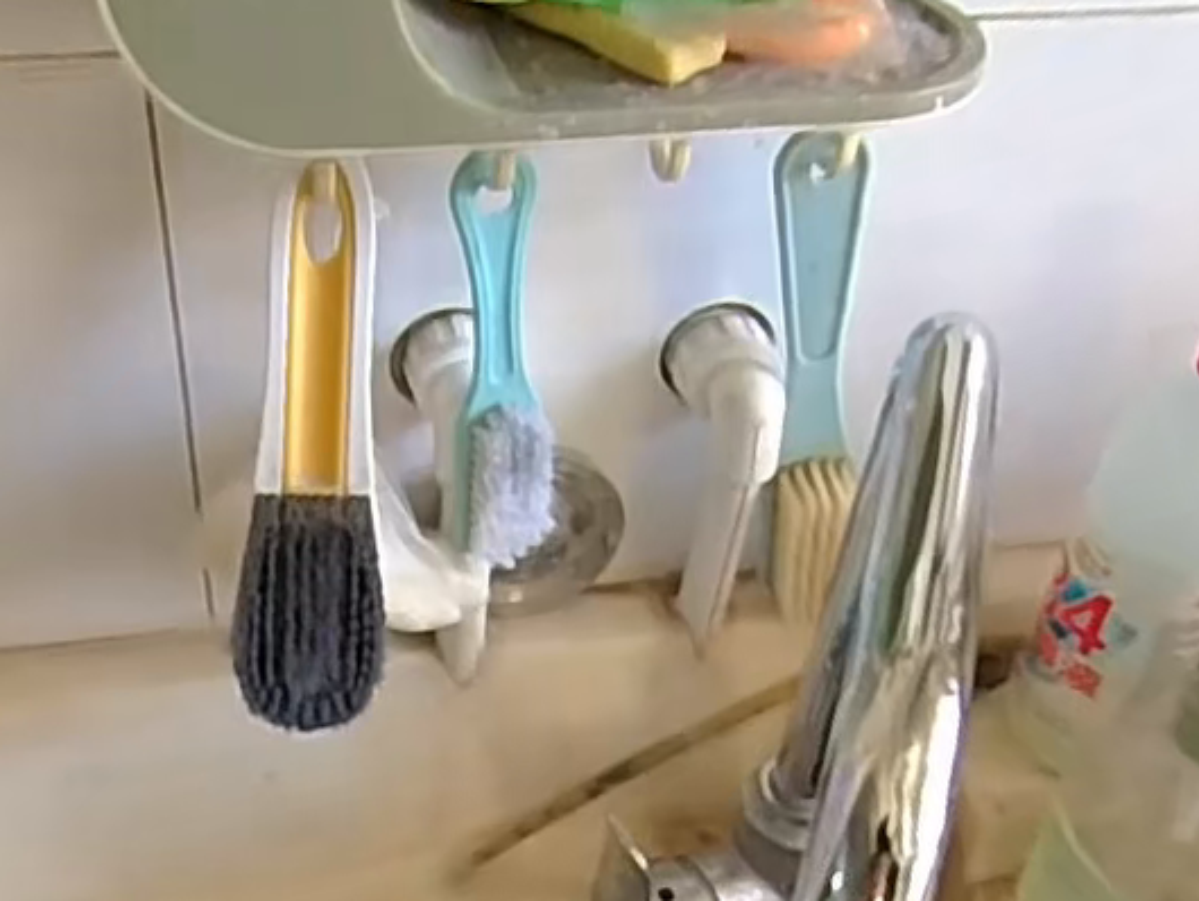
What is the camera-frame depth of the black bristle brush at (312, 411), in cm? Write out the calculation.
Edge pixels: (312, 161), (312, 732)
Physical span across the view ~ 18.0 cm
Span in the image = 732 - 161 = 571 px
Focal length ~ 1350 px
Distance = focal length * physical span / span in the image = 1350 * 18.0 / 571 = 42.6 cm
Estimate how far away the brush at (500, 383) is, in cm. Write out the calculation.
Edge pixels: (500, 151), (505, 566)
Physical span across the view ~ 13.9 cm
Span in the image = sqrt((505 - 500)**2 + (566 - 151)**2) = 415 px
Distance = focal length * physical span / span in the image = 1350 * 13.9 / 415 = 45.2 cm
